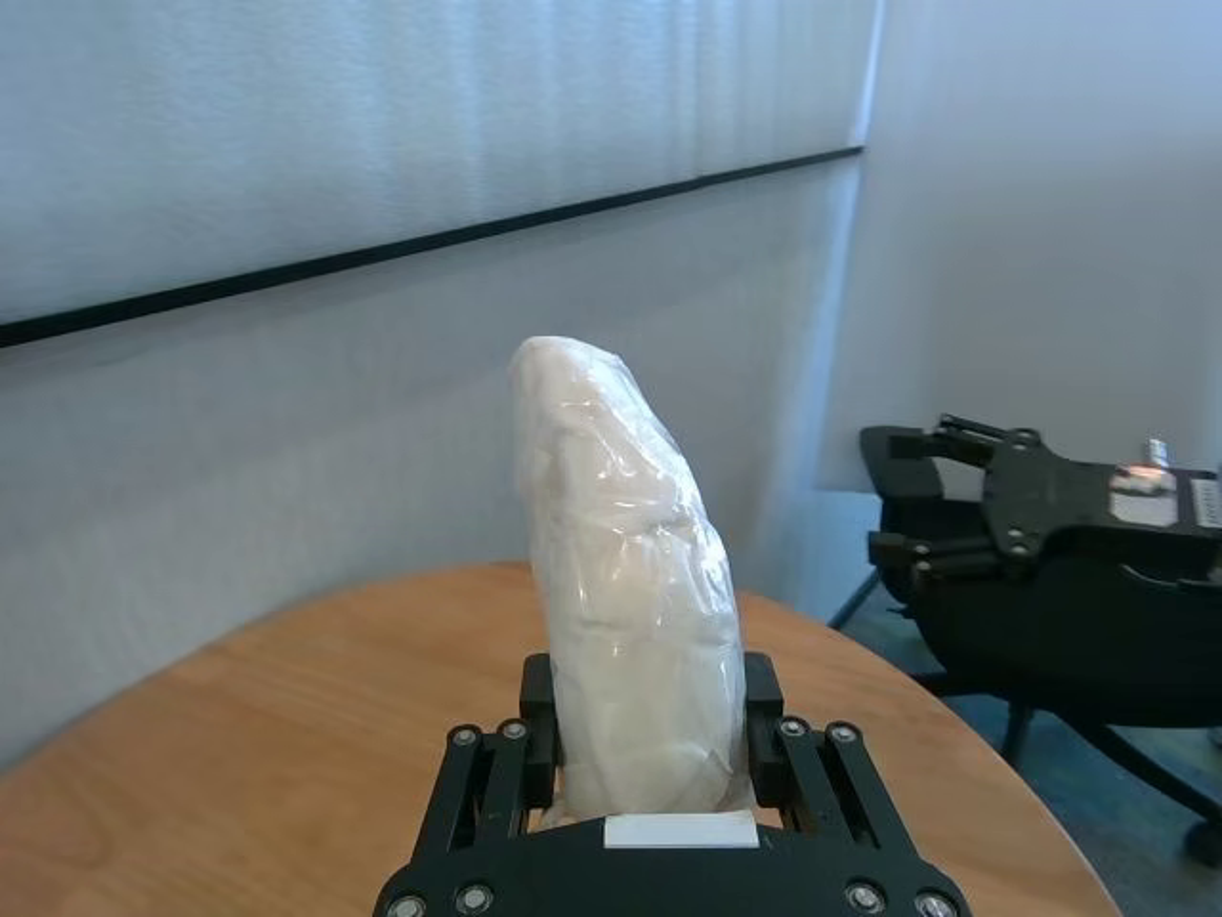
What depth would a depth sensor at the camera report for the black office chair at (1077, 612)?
The black office chair at (1077, 612) lies at roughly 967 millimetres from the camera.
